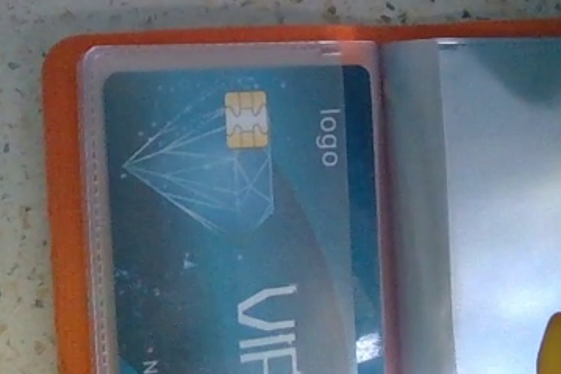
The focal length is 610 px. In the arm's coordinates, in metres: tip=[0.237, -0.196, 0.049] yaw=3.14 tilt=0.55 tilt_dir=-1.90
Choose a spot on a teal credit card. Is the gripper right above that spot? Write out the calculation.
Teal credit card: pixel (236, 262)
Going straight down, the gripper lands at: (213, 303)
Error right in the picture ≈ 0.004 m
Error up in the picture ≈ 0.007 m
Picture right, in the arm's axes = (cos(yaw), sin(yaw)) = (cos(3.14), sin(3.14)) = (-1.000, 0.002)
Picture up, in the arm's axes = (-sin(yaw), cos(yaw)) = (-0.002, -1.000)
Move = error right * picture right + error up * picture up = 0.004 * (-1.000, 0.002) + 0.007 * (-0.002, -1.000) = (-0.004, -0.007) m
New position = tip + move = (0.237, -0.196) + (-0.004, -0.007) = (0.233, -0.203) m
Distance to move = sqrt((-0.004)^2 + (-0.007)^2) = 0.008 m
Lined up (within 0.02 m)? 0.008 < 0.02, so yes
